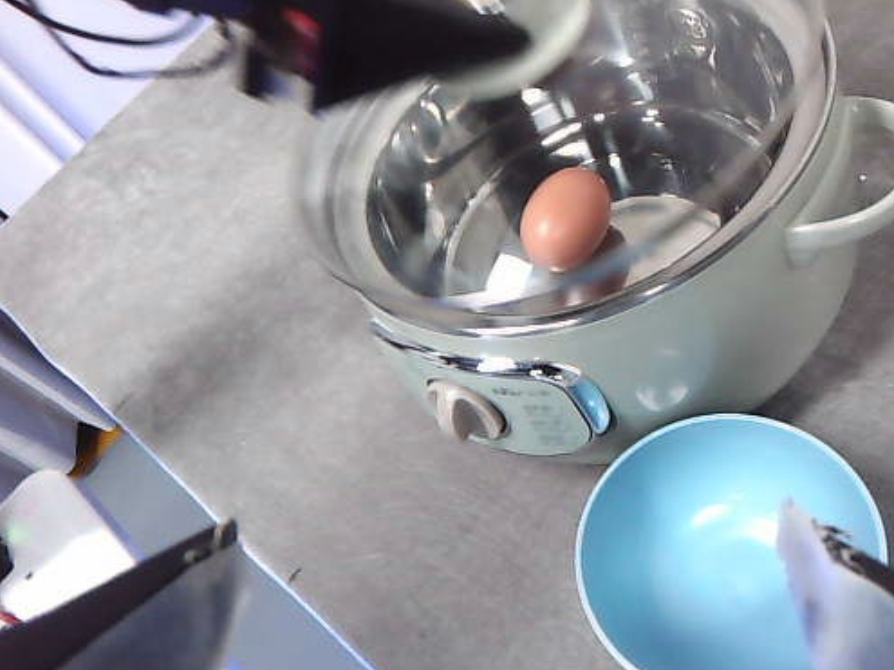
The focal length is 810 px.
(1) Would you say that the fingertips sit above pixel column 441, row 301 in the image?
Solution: no
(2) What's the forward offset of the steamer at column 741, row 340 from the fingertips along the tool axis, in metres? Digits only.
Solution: 0.206
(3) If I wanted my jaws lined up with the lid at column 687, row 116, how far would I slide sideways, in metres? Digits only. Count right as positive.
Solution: 0.091
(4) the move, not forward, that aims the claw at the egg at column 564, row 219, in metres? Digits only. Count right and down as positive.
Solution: 0.023, -0.003
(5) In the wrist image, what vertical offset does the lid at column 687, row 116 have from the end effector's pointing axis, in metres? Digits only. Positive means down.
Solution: -0.048
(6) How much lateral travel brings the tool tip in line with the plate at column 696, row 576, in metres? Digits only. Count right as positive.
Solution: 0.080
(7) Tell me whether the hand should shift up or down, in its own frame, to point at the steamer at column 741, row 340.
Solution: down
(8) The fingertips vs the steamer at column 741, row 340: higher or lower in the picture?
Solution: lower
